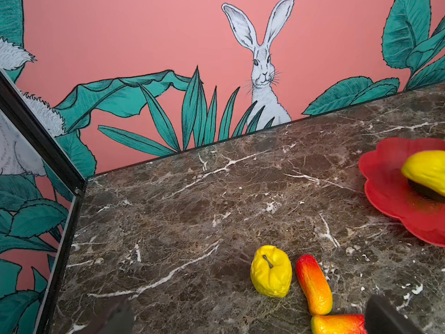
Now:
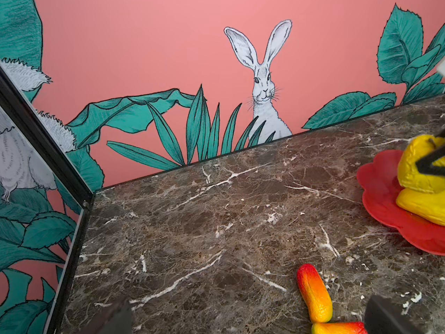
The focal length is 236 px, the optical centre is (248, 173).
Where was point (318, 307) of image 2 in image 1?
[317, 299]
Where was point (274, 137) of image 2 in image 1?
[273, 123]
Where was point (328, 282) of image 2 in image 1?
[327, 273]
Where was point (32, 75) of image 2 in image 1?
[14, 53]
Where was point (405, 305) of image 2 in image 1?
[406, 297]
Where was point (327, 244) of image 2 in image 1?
[327, 234]
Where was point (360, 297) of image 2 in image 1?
[361, 288]
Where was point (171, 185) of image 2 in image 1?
[166, 172]
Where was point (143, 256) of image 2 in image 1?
[138, 245]
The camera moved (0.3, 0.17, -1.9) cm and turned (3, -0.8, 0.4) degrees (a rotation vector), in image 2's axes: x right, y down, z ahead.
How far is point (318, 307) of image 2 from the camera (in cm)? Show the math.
Match in image 1: (317, 299)
Lens distortion: small, but non-square pixels can throw off triangulation
Estimated depth ≈ 33.8 cm
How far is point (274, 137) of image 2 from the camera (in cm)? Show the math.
Match in image 1: (273, 123)
Lens distortion: small
Without the rotation = (273, 123) rotated by (-3, 0.8, -0.4) degrees = (276, 136)
Disparity in x = 276 − 274 = 2 px, too small to triangulate
Estimated depth ≈ 73.6 cm
